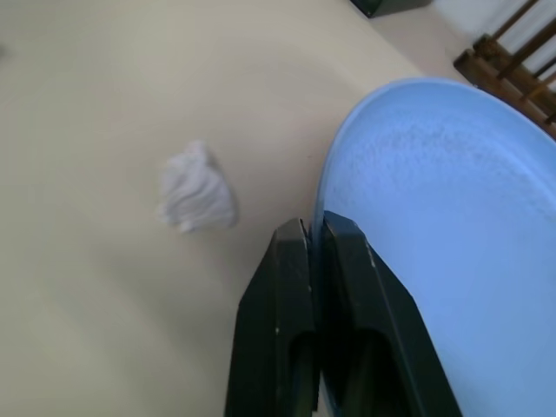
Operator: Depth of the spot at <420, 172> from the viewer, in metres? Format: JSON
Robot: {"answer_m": 0.163}
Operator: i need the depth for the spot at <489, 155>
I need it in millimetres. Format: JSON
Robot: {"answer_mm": 183}
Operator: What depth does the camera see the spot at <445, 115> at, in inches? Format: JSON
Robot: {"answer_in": 6.6}
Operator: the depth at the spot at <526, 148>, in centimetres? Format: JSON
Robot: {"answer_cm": 18.3}
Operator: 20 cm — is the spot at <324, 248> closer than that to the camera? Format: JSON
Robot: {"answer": true}
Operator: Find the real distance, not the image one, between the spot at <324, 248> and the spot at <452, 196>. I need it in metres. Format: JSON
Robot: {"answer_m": 0.120}
